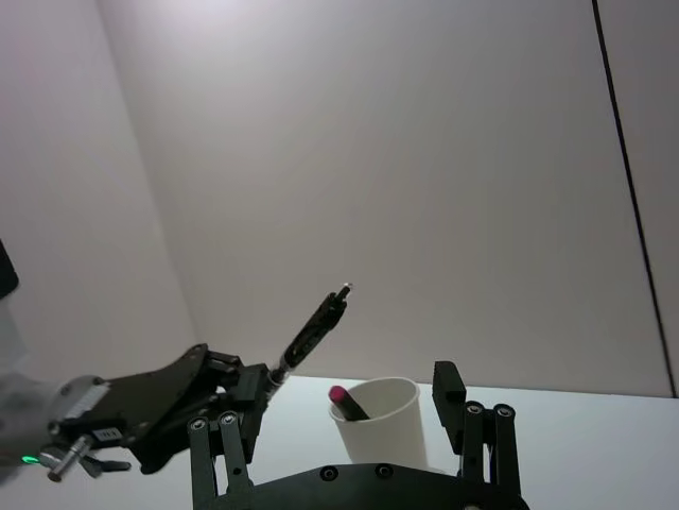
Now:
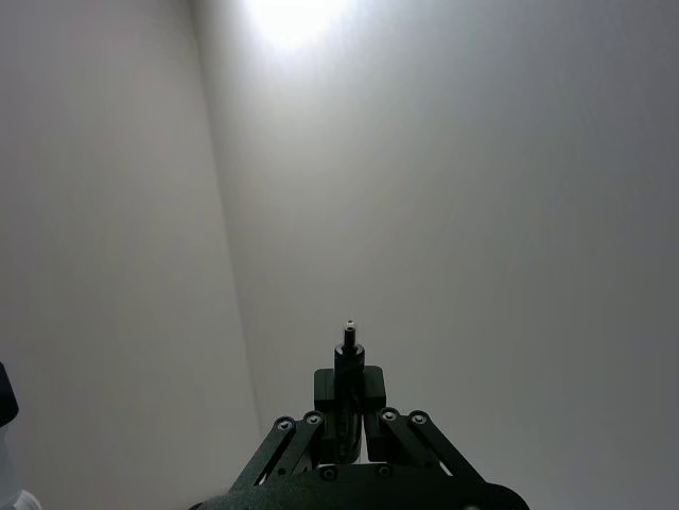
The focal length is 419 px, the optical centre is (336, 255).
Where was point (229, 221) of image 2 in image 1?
[140, 131]
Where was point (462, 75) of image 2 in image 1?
out of view
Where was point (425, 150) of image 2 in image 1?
[347, 52]
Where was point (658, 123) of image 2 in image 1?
[540, 31]
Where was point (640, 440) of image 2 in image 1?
[515, 286]
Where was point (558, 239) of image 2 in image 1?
[462, 133]
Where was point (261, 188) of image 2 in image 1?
[175, 93]
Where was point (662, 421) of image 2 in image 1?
[530, 270]
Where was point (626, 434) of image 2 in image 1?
[506, 283]
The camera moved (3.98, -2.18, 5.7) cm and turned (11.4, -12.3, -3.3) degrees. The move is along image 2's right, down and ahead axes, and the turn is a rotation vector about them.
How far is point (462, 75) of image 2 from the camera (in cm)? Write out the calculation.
In image 1: out of view, so can't triangulate
Estimated depth ≈ 51.3 cm
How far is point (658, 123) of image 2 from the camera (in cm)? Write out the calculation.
In image 1: (540, 31)
Lens distortion: small
Corrected for the turn = (540, 31) rotated by (-11.4, 12.3, 3.3) degrees = (654, 121)
Parallax in x = 654 - 658 = -4 px, too small to triangulate
Estimated depth ≈ 36.1 cm
